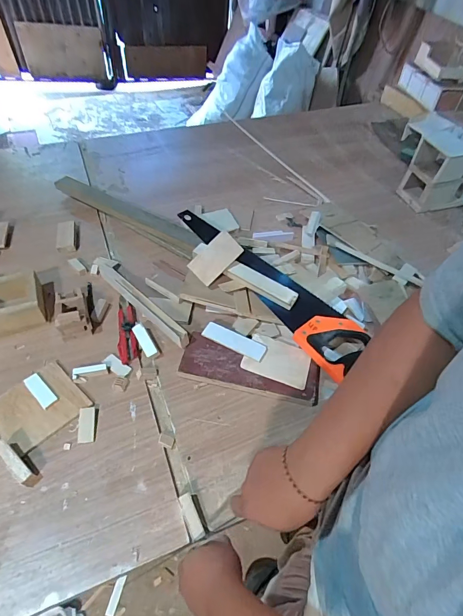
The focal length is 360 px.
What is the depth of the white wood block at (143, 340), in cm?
67.9
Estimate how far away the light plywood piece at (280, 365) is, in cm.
65.6
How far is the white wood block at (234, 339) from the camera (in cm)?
67.2
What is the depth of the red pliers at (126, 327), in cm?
70.7
